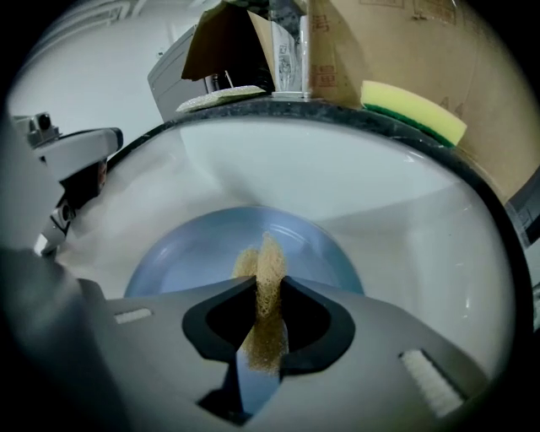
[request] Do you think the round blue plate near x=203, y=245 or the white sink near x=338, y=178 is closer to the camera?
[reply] Closer: the white sink
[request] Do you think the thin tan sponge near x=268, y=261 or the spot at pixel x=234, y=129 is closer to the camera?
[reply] Closer: the thin tan sponge near x=268, y=261
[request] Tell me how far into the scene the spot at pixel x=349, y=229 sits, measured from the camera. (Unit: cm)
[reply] 14.0 centimeters from the camera.
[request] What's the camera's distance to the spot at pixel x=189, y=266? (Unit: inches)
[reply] Depth: 6.0 inches.
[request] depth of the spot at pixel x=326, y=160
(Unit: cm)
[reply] The depth is 11.1 centimeters.
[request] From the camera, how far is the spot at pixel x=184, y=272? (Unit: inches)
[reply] Close to 5.8 inches.
